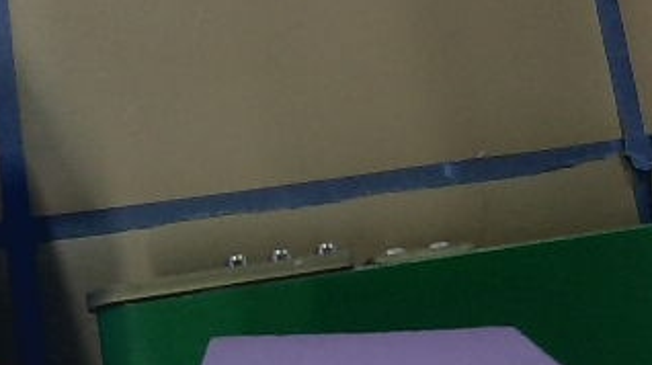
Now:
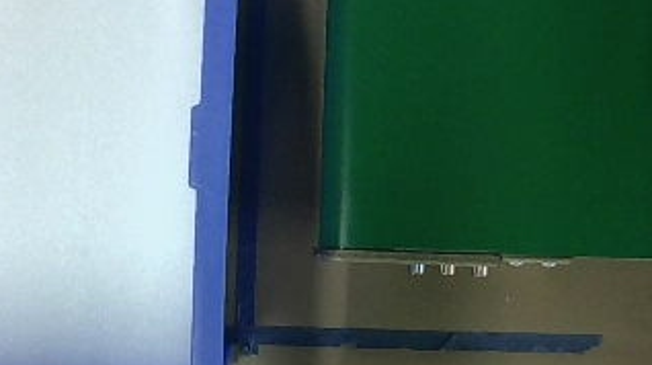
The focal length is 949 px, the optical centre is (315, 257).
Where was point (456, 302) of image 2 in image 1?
out of view
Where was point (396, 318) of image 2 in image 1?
out of view
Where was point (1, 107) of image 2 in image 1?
out of view
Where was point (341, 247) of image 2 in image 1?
out of view
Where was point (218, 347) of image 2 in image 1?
out of view
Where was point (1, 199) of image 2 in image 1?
out of view
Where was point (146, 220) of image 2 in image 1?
out of view
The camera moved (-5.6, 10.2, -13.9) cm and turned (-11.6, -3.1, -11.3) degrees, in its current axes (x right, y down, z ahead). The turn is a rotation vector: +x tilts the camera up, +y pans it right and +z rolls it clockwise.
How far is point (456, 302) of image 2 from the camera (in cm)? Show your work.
In image 1: out of view, so can't triangulate
Estimated depth ≈ 48.9 cm
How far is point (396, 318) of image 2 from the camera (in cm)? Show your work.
In image 1: out of view, so can't triangulate
Estimated depth ≈ 48.8 cm
